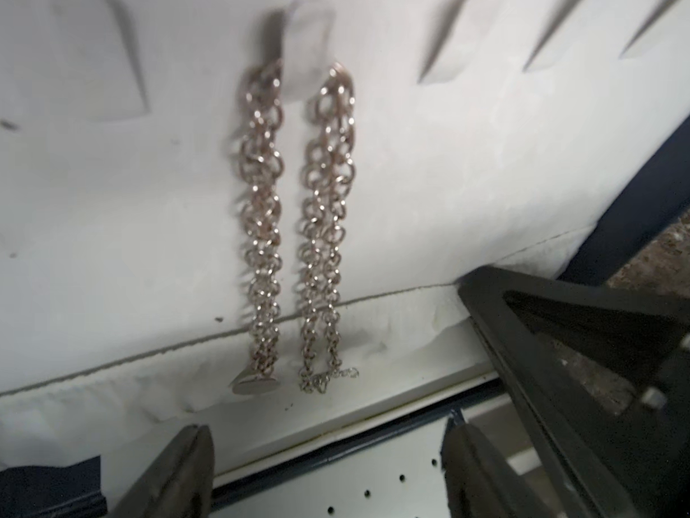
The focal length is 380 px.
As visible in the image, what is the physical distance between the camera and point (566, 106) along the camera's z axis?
0.272ft

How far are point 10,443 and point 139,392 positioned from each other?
0.127ft

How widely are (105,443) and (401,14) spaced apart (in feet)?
0.498

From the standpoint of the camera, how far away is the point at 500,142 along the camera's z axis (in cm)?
8.6

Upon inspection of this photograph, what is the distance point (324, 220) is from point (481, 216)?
0.162ft

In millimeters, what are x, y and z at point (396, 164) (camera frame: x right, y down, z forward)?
(11, -19, 81)

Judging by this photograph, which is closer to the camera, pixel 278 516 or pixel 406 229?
pixel 406 229

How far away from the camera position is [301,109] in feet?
0.207

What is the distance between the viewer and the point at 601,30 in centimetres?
6.7

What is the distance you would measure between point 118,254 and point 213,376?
6.2 centimetres

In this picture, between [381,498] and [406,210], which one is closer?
[406,210]

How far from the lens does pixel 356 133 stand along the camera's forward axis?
0.071m

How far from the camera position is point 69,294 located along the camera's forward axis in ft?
0.256

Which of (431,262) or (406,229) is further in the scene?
(431,262)

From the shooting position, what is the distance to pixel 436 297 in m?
0.143

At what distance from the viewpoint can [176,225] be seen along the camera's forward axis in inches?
2.95

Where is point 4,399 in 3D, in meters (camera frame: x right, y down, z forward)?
(-0.088, 0.034, 0.096)

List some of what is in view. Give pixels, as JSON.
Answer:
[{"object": "chain", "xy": [314, 210]}]
